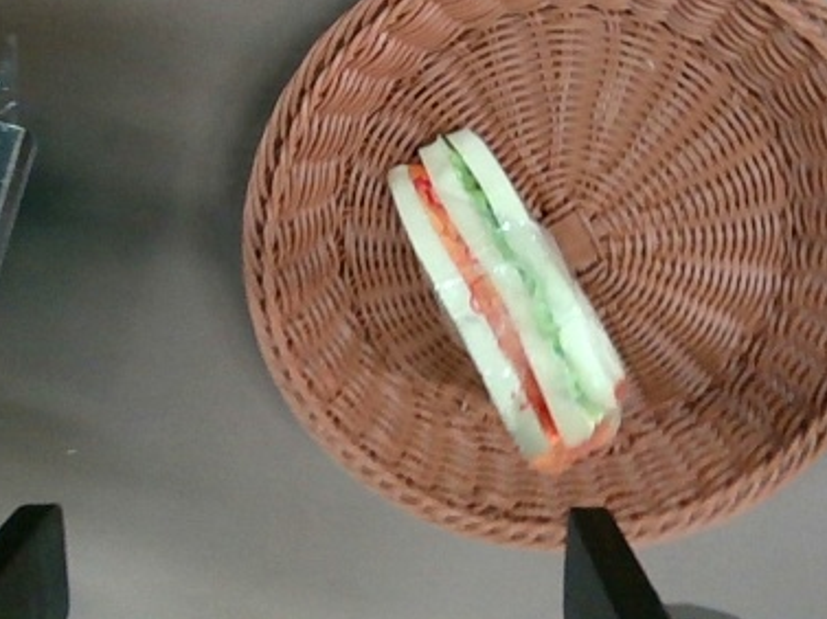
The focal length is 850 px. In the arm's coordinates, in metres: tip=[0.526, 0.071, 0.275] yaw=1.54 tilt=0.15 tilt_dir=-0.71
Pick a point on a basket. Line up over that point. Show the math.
Basket: pixel (731, 104)
Spot straight below the gripper: (402, 223)
Gap right in the image ≈ 0.148 m
Gap up in the image ≈ 0.049 m
Image right, in the arm's axes = (cos(yaw), sin(yaw)) = (cos(1.54), sin(1.54)) = (0.031, 1.000)
Image up, in the arm's axes = (-sin(yaw), cos(yaw)) = (-1.000, 0.031)
Move = gap right * image right + gap up * image up = 0.148 * (0.031, 1.000) + 0.049 * (-1.000, 0.031) = (-0.044, 0.150) m
Goal = tip + move = (0.526, 0.071) + (-0.044, 0.150) = (0.482, 0.221) m
Length of the move = sqrt((-0.044)^2 + 0.150^2) = 0.156 m
Lined up already (within 0.02 m)? 0.156 >= 0.02, so no
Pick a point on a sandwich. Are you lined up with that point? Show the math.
Sandwich: pixel (510, 297)
Spot straight below the gripper: (402, 223)
Gap right in the image ≈ 0.047 m
Gap up in the image ≈ -0.020 m
Image right, in the arm's axes = (cos(yaw), sin(yaw)) = (cos(1.54), sin(1.54)) = (0.031, 1.000)
Image up, in the arm's axes = (-sin(yaw), cos(yaw)) = (-1.000, 0.031)
Move = gap right * image right + gap up * image up = 0.047 * (0.031, 1.000) + (-0.020) * (-1.000, 0.031) = (0.021, 0.046) m
Goal = tip + move = (0.526, 0.071) + (0.021, 0.046) = (0.547, 0.117) m
Length of the move = sqrt(0.021^2 + 0.046^2) = 0.051 m
Lined up (within 0.02 m)? 0.051 >= 0.02, so no
